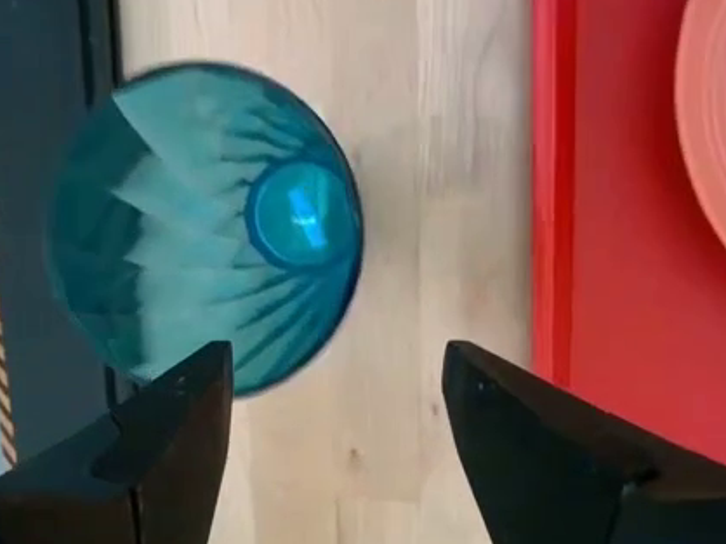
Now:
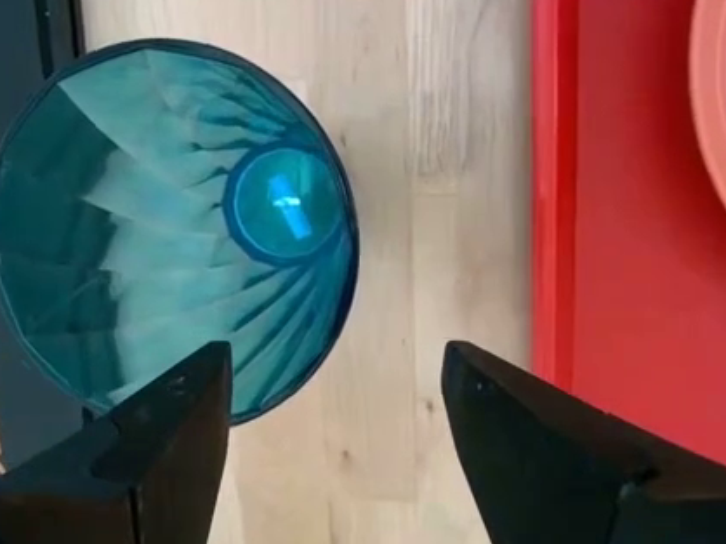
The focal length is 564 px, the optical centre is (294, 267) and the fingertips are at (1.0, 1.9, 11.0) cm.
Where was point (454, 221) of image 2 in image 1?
[459, 234]
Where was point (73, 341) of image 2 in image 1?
[112, 324]
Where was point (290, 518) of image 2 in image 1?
[299, 517]
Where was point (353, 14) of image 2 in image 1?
[369, 44]
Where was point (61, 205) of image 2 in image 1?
[107, 205]
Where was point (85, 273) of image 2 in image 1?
[122, 268]
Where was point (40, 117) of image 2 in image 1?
[96, 130]
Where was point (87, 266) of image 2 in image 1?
[126, 259]
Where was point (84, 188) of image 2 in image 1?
[127, 191]
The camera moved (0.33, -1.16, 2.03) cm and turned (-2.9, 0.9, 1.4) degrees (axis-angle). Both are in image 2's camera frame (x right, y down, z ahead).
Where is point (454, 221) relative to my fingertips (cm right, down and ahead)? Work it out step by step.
Match in image 1: (459, 234)
Lens distortion: small
Without the rotation = (459, 234) rotated by (2.9, -0.9, -1.4) degrees = (449, 202)
Disparity in y = 202 - 221 = -19 px
Pixels from centre = 202 - 267 = -65 px
Depth = (focal length × move down - pixels from centre × move ahead) / disparity = (564 × (-1.16) - (-65) × 2.03) / (-19) = (-654.24 - (-131.95)) / (-19) = -522.29 / (-19) = 27.5 cm
Right of the camera = (x - centre x) × depth / focal length = (454 - 294) × 27.5 / 564 = 7.8 cm
Down from the camera = (y - centre y) × depth / focal length = (221 - 267) × 27.5 / 564 = -2.2 cm
From the fingertips = (right, down, depth) - fingertips = (7.8, -2.2, 27.5) - (1.0, 1.9, 11.0) = (6.8, -4.1, 16.5) cm
Between the fingers? no
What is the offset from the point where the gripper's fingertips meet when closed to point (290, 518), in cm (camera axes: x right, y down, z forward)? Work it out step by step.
Match in image 1: (299, 517)
Lens distortion: small
Without the rotation = (299, 517) rotated by (2.9, -0.9, -1.4) degrees = (296, 483)
Disparity in y = 483 - 518 = -35 px
Pixels from centre = 483 - 267 = 216 px
Depth = (focal length × move down - pixels from centre × move ahead) / disparity = (564 × (-1.16) - 216 × 2.03) / (-35) = (-654.24 - 438.48) / (-35) = -1092.72 / (-35) = 31.2 cm
Right of the camera = (x - centre x) × depth / focal length = (290 - 294) × 31.2 / 564 = -0.2 cm
Down from the camera = (y - centre y) × depth / focal length = (518 - 267) × 31.2 / 564 = 13.9 cm
From the fingertips = (right, down, depth) - fingertips = (-0.2, 13.9, 31.2) - (1.0, 1.9, 11.0) = (-1.2, 12.0, 20.2) cm
Between the fingers? no
